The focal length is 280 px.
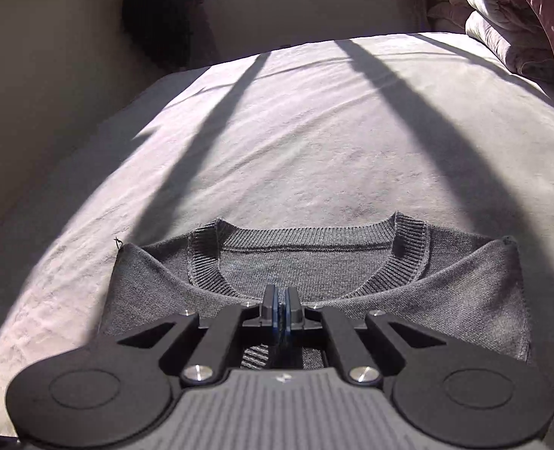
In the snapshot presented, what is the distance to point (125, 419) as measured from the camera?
0.039 m

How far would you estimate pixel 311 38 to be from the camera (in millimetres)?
1775

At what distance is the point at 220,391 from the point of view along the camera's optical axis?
5.3 cm

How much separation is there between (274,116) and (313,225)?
0.267 meters

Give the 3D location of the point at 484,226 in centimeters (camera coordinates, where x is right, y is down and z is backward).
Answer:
(15.7, 0.1, -17.2)

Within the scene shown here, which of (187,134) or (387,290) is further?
(187,134)

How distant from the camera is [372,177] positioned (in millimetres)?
249

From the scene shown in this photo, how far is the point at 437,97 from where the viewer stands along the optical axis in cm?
34.8

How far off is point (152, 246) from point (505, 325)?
276 millimetres

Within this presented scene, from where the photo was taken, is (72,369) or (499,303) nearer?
(72,369)

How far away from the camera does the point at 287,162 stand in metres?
0.309

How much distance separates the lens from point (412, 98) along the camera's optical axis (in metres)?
0.364

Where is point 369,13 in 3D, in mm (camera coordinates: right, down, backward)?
(654, -1514, -1518)

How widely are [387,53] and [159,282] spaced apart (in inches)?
29.61

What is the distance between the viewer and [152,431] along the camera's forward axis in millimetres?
38

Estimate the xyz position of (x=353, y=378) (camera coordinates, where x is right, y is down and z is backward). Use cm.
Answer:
(1.7, 3.5, -5.6)

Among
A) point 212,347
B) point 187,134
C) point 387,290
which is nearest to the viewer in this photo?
point 212,347

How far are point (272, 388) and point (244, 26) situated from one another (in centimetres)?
239.0

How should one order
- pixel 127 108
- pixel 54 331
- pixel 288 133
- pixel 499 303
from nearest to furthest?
pixel 499 303
pixel 54 331
pixel 288 133
pixel 127 108

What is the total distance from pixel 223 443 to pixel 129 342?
0.135 feet

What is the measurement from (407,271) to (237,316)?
12.6cm

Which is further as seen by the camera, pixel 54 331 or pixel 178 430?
pixel 54 331

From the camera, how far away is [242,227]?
0.815ft
